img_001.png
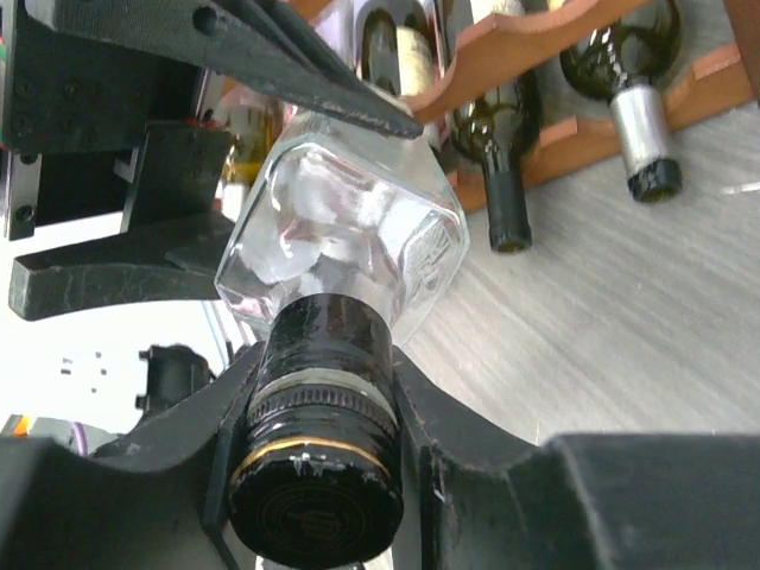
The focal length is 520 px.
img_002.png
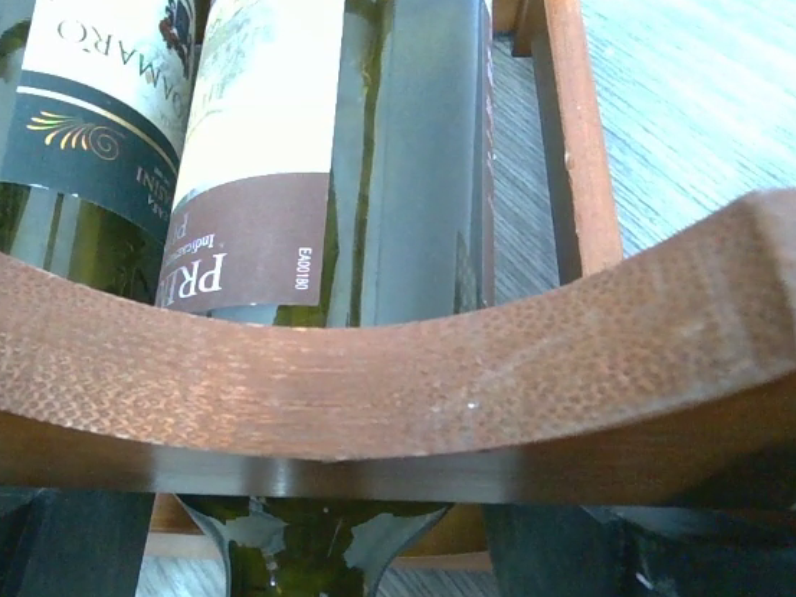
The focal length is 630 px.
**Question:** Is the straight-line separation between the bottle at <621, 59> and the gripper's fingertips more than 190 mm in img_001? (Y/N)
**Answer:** Y.

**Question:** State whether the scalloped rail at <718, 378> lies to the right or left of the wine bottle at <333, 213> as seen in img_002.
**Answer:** Right.

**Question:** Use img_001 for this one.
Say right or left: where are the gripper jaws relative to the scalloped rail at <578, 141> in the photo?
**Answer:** Left.

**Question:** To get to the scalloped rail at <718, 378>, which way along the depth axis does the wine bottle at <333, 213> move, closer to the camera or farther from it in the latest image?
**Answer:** Closer.

